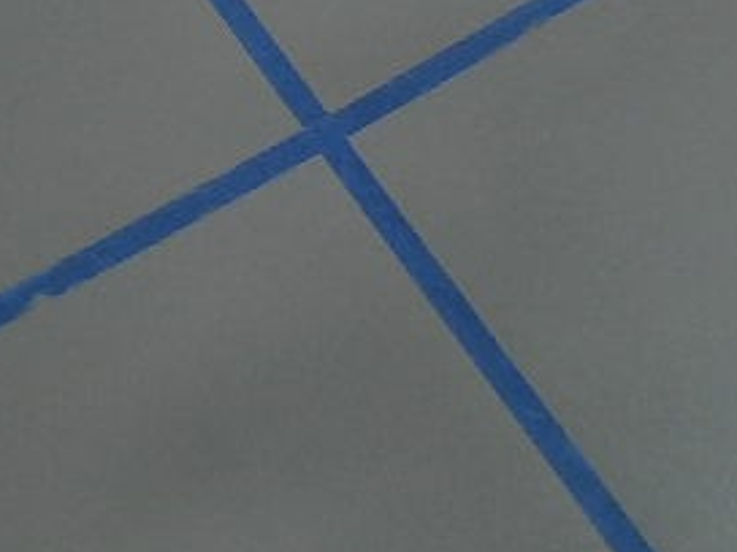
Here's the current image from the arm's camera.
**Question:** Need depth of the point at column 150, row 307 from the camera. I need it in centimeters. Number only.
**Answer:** 36.6

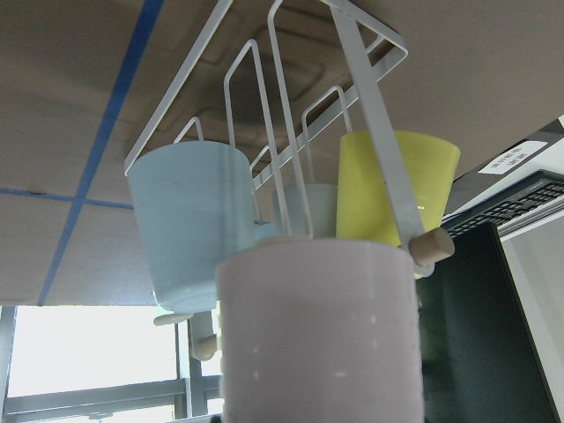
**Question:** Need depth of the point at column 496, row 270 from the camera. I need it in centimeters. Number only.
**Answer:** 55.7

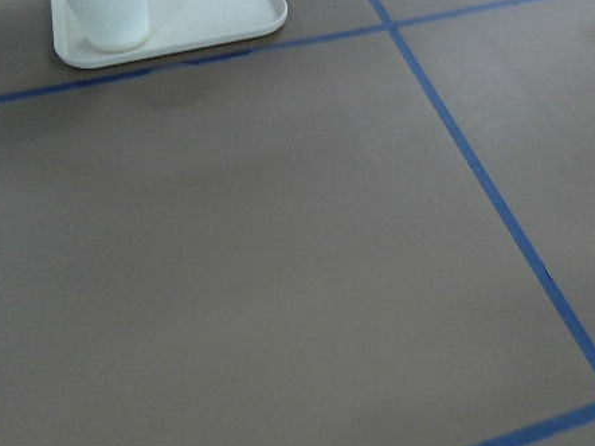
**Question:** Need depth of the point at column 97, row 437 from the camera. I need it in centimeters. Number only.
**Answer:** 37.7

